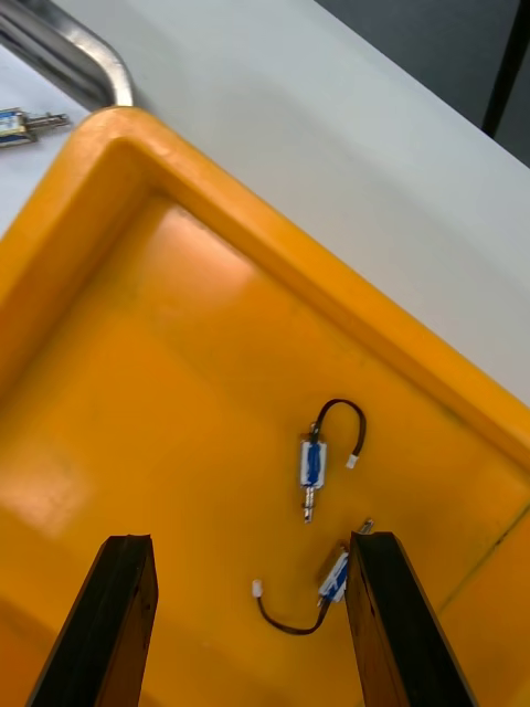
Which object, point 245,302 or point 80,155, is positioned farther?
point 245,302

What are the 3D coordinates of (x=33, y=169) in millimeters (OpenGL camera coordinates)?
(-132, 104, -258)

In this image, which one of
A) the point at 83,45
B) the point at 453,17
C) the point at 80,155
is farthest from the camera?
the point at 453,17

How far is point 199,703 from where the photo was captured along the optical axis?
28.5 cm

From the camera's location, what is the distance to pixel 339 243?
261 mm

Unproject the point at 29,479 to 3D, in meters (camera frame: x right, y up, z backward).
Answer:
(-0.142, -0.086, -0.271)

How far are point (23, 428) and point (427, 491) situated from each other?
0.841 feet

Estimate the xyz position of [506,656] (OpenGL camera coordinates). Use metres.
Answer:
(0.135, -0.168, -0.230)

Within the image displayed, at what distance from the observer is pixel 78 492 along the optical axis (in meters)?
0.271

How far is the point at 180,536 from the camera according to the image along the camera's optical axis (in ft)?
0.900

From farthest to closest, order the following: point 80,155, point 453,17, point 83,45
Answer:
1. point 453,17
2. point 83,45
3. point 80,155

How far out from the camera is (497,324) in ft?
0.873

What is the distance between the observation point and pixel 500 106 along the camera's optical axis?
81.2cm

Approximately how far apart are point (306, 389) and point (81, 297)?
0.147 meters

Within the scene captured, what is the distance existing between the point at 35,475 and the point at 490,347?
295mm

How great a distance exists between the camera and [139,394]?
0.266m

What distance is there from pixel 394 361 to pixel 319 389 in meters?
0.048

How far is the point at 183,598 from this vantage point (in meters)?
0.278

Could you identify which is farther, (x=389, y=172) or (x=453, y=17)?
(x=453, y=17)

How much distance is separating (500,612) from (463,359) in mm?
163

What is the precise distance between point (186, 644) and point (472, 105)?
44.25 inches

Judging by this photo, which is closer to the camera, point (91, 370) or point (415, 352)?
point (415, 352)

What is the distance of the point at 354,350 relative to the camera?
0.870 ft
